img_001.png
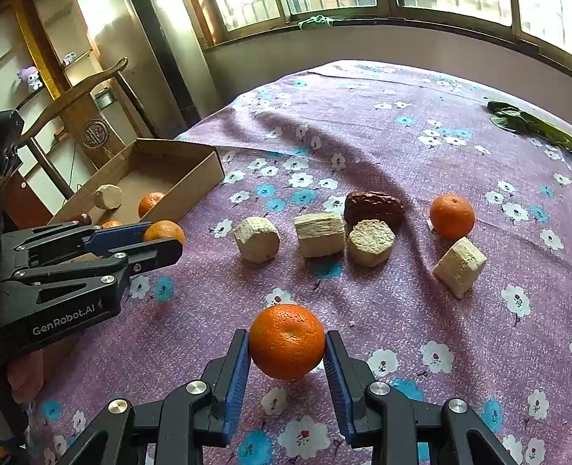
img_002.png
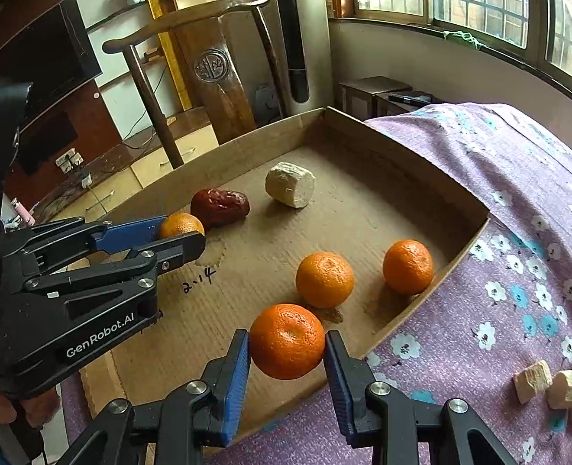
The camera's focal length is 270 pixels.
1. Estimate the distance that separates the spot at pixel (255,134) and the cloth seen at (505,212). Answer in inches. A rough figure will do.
About 11 inches
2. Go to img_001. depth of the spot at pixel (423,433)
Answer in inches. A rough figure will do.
About 2 inches
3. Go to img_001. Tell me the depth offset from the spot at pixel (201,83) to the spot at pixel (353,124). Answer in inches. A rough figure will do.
About -52 inches
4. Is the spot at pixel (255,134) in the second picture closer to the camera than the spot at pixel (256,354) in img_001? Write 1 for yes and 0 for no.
0
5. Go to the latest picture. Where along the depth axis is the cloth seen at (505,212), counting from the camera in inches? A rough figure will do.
About 8 inches
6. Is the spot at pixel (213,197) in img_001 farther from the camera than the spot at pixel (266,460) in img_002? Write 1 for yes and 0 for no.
1
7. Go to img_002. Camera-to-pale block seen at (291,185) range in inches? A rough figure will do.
About 8 inches
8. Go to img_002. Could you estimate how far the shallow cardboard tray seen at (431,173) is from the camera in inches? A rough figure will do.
About 8 inches
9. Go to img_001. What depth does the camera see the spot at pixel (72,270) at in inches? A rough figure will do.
About 4 inches
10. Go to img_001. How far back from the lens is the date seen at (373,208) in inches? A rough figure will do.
About 7 inches
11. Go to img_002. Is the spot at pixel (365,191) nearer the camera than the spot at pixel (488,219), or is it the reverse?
The spot at pixel (488,219)
